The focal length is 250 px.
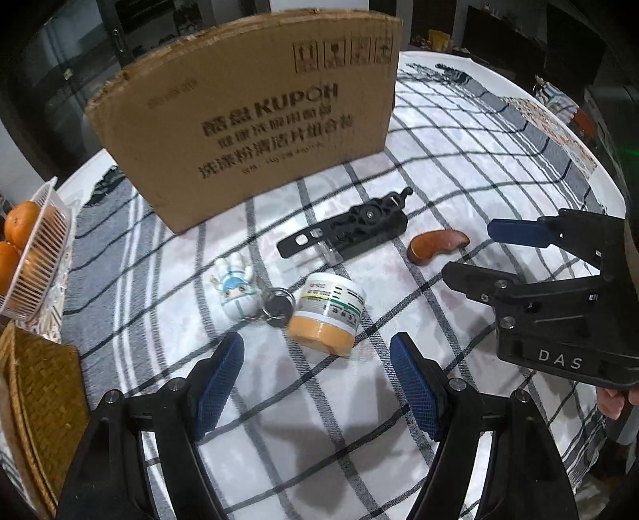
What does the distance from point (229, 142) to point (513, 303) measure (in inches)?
7.79

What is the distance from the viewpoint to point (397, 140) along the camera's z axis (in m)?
0.24

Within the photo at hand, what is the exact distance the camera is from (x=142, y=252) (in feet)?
0.66

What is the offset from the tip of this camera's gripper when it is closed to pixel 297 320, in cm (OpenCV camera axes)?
(-1.0, -0.8, 0.2)

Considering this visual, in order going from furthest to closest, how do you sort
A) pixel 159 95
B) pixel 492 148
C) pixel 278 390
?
1. pixel 492 148
2. pixel 278 390
3. pixel 159 95

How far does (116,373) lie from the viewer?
15.2 centimetres

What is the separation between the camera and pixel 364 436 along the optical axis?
0.427 feet

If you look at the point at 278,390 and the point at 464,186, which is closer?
the point at 278,390

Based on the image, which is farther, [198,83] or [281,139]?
[281,139]

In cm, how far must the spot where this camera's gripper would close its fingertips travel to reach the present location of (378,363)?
5.2

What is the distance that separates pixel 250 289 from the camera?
6.25 inches

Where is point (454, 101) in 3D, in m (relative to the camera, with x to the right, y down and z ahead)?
(0.241, -0.299, 0.302)

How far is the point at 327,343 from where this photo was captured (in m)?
0.12

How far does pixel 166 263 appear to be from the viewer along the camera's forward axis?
0.638 ft

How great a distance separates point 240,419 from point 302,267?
12.0 cm

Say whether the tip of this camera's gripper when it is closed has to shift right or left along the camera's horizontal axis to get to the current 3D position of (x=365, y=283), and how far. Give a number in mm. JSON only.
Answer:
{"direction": "right", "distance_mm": 35}

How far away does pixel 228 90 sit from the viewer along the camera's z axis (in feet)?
0.38

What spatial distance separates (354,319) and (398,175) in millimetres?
159

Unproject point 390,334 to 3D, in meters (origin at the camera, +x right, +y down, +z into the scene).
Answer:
(0.050, 0.042, 0.159)

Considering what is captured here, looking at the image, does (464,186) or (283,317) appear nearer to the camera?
(283,317)

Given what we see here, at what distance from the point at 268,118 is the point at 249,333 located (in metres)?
0.15

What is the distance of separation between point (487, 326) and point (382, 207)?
0.12 metres

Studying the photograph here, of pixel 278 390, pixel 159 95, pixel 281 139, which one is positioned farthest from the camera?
pixel 281 139

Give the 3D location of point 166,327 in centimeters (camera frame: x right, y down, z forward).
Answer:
(-12.2, 4.5, 16.9)

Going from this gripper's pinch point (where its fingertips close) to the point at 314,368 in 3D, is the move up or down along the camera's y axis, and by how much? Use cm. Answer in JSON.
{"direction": "down", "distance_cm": 2.8}

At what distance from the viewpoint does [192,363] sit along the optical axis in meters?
0.16

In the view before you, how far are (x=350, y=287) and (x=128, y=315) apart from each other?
0.651ft
